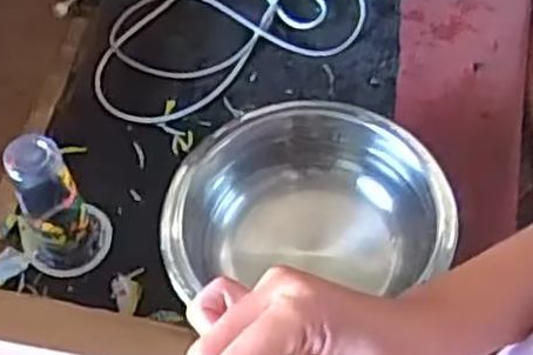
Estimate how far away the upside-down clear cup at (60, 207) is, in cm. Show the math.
Endpoints: (5, 147), (91, 270)
Real span ≈ 12.1 cm
Span in pixels = sqrt((91 - 5)^2 + (270 - 147)^2) = 150 px
Focal length ≈ 780 px
Depth = focal length * real span / span in pixels = 780 * 12.1 / 150 = 62.9 cm
